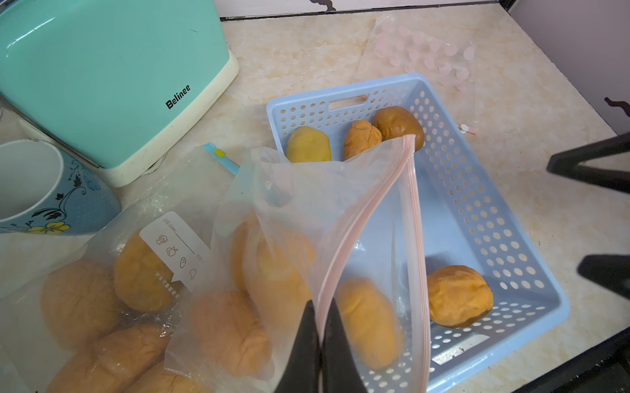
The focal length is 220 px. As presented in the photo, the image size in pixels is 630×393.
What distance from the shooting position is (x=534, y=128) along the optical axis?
0.450m

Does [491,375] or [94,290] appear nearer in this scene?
[94,290]

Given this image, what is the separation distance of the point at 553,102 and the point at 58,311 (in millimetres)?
865

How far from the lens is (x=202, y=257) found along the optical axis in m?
0.246

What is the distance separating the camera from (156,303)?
224 mm

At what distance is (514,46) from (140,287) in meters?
0.863

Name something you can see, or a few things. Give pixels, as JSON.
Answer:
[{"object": "clear plastic zipper bag", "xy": [306, 204]}]

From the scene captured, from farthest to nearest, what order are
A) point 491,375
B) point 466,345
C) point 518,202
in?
point 518,202 → point 491,375 → point 466,345

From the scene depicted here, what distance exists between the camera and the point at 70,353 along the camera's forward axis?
20.2cm

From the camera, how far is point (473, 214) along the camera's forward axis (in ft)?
1.030

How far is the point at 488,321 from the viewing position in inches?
10.18

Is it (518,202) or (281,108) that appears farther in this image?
(518,202)

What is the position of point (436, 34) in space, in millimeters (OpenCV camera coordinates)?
(288, -348, 533)

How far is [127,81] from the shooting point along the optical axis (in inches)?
9.58

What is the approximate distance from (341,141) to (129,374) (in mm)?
357

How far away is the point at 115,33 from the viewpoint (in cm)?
21.5

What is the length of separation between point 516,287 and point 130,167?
0.521 m

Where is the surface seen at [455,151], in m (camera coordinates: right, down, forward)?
(0.201, -0.050, 0.322)
